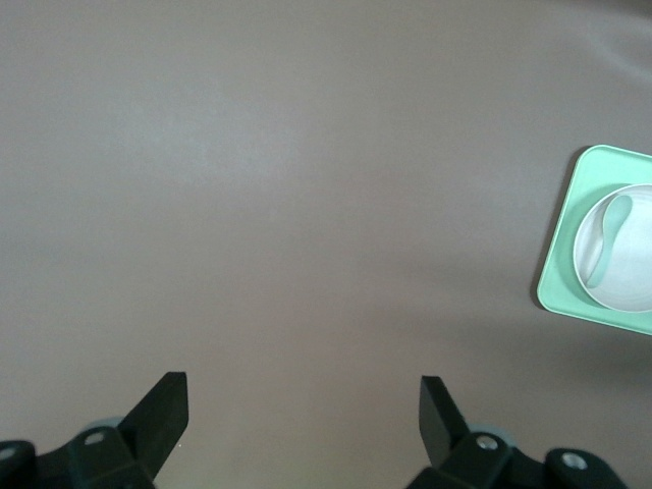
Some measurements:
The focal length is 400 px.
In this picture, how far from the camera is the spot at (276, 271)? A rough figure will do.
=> ~63 centimeters
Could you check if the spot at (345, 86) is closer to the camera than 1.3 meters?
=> yes
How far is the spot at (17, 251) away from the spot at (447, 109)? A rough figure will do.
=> ~72 centimeters
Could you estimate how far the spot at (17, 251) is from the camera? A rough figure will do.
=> ~63 centimeters
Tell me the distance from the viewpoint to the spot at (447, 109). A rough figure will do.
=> ~60 centimeters
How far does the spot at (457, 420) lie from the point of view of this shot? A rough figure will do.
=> ~12 centimeters
